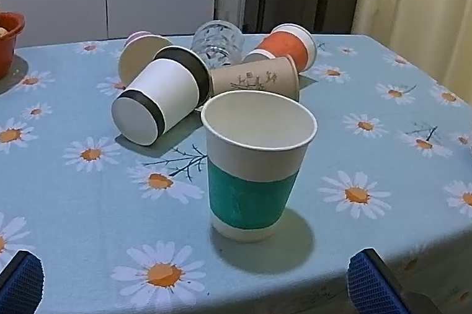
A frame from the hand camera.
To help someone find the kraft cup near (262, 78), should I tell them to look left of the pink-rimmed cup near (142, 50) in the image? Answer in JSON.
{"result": "no"}
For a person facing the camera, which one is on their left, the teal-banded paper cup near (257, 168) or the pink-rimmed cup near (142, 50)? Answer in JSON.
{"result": "the teal-banded paper cup"}
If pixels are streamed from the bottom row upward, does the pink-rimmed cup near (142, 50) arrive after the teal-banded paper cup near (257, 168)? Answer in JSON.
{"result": "yes"}
